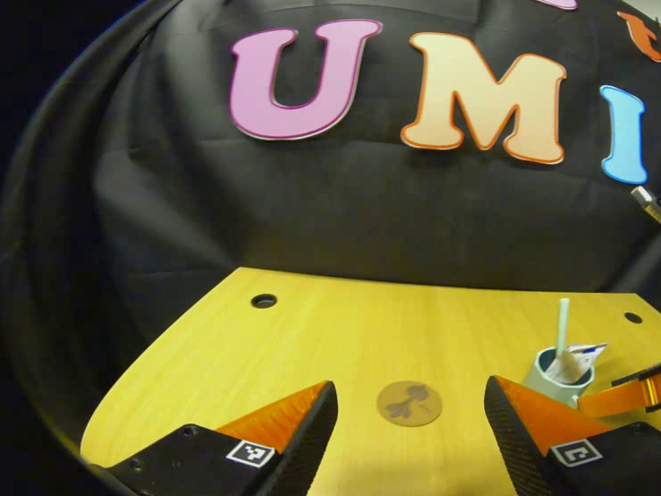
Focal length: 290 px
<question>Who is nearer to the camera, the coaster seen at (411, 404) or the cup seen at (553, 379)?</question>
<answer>Pretty sure it's the cup.</answer>
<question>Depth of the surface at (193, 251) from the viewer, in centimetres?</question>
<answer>I'd say 63.0 centimetres.</answer>
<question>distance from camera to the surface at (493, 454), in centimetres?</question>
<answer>I'd estimate 19.6 centimetres.</answer>
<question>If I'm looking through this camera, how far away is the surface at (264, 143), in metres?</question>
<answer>I'd say 0.524 metres.</answer>
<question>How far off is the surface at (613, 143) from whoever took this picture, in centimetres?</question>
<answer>Maybe 37.0 centimetres.</answer>
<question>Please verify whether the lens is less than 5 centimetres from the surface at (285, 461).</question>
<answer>No.</answer>
